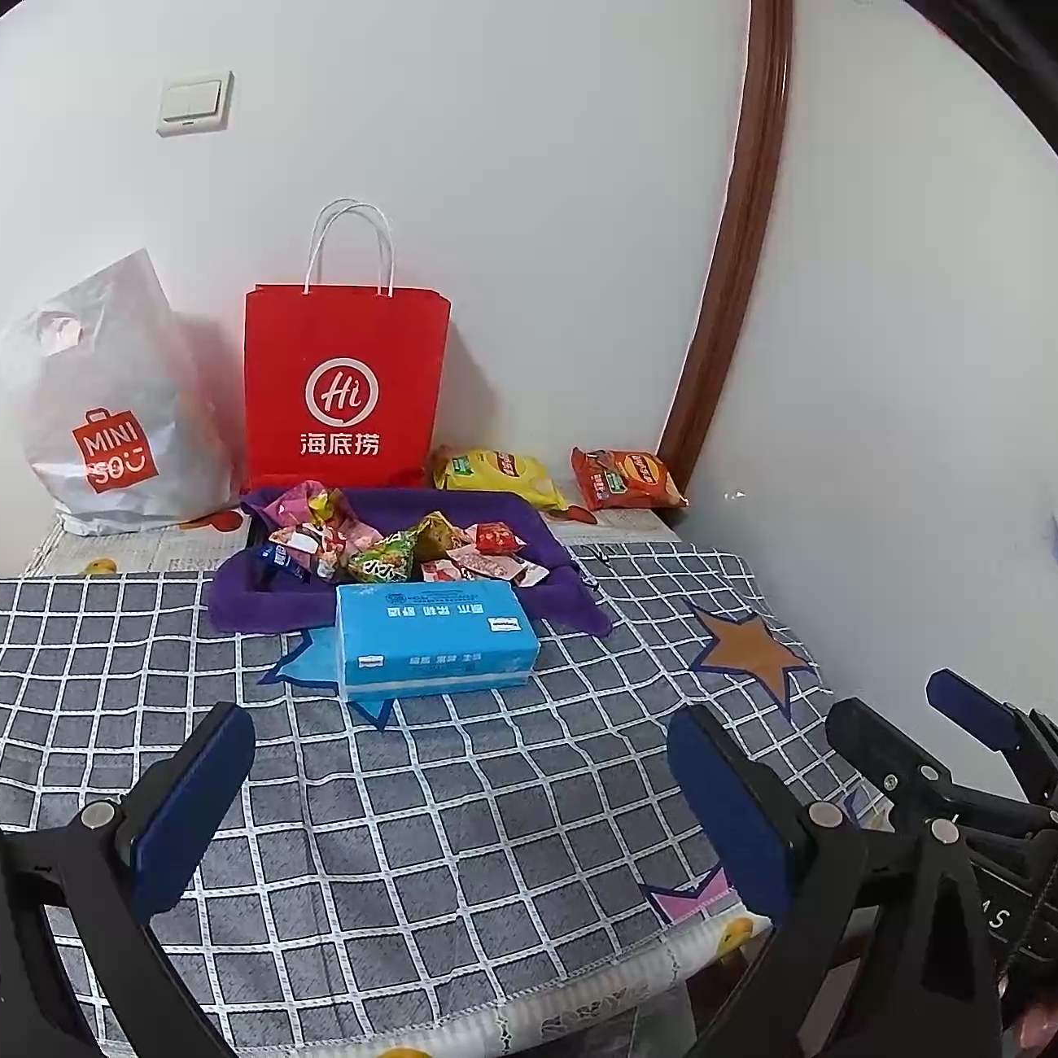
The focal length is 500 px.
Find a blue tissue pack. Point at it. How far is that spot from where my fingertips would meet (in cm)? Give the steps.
Where the fingertips would meet: pixel (460, 696), depth ≈ 13.1 cm
Blue tissue pack: pixel (434, 640), depth ≈ 37.9 cm
Forward = object depth - fingertip depth = 37.9 - 13.1 = 24.8 cm
Right of the fingertips ≈ -2.0 cm
Down from the fingertips ≈ 2.2 cm
Straight-line distance = sqrt(forward^2 + right^2 + down^2) = sqrt(24.8^2 + (-2.0)^2 + 2.2^2) = 25.0 cm
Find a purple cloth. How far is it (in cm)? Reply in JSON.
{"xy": [552, 546], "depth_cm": 56.1}
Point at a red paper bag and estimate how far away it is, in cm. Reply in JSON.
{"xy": [344, 383], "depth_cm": 53.7}
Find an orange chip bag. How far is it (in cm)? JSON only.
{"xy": [625, 478], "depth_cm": 76.4}
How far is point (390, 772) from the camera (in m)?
0.336
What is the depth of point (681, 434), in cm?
80.7
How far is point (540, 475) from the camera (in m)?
0.724
